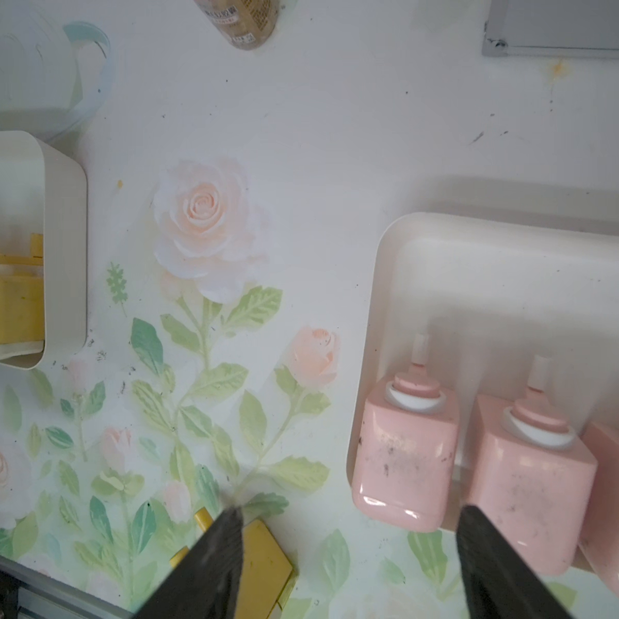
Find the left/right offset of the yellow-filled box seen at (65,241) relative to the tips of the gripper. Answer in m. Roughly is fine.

0.25 metres left.

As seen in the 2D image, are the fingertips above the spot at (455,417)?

No.

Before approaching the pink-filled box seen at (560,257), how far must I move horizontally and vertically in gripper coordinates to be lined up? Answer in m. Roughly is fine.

0.14 metres right, 0.02 metres up.

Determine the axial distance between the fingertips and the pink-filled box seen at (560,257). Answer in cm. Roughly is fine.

About 16 centimetres.

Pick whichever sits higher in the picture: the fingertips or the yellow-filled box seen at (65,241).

The yellow-filled box seen at (65,241).

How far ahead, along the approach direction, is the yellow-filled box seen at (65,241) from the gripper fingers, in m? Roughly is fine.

About 0.24 metres.

